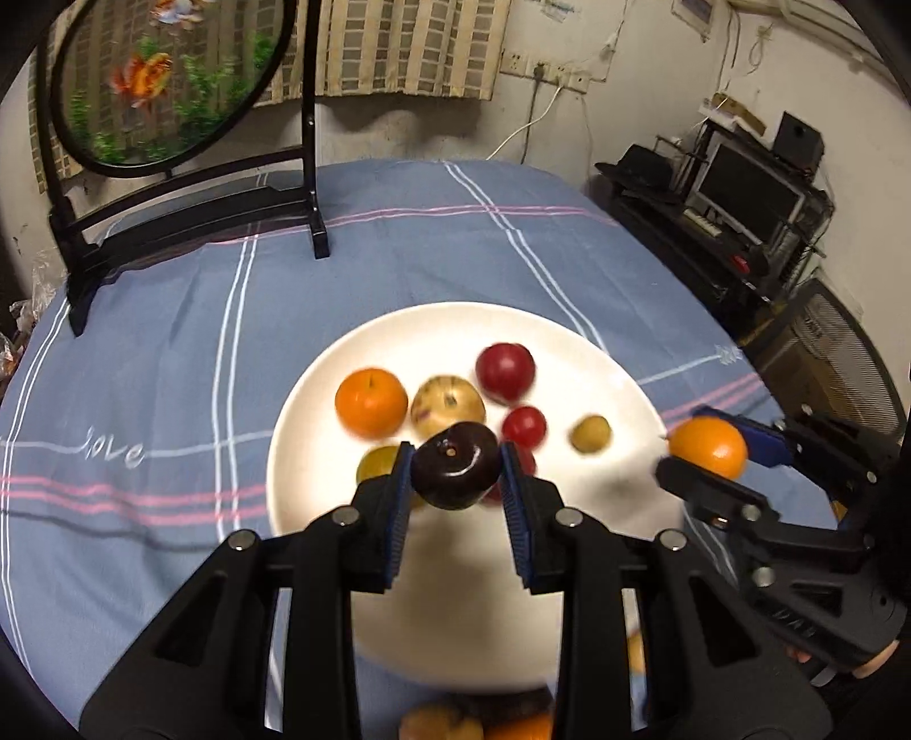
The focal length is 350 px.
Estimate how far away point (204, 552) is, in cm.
14.9
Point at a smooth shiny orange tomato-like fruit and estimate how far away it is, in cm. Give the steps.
Position in the image: (371, 399)
Edge pixels: (339, 386), (403, 419)
Size in the image = √((403 − 339)² + (419 − 386)²) = 72 px
True size ≈ 4.3 cm
Depth = focal length × true size / size in the image = 350 × 4.3 / 72 = 20.9 cm
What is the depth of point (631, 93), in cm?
88.9
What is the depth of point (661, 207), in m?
0.87
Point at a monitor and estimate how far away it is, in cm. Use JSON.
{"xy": [729, 181], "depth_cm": 91.1}
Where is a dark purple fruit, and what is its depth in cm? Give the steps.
Position in the image: (456, 466)
Edge pixels: (424, 499), (491, 431)
Size in the image = √((491 − 424)² + (499 − 431)²) = 95 px
True size ≈ 3.1 cm
Depth = focal length × true size / size in the image = 350 × 3.1 / 95 = 11.4 cm
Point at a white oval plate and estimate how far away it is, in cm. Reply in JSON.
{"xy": [456, 620], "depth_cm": 14.8}
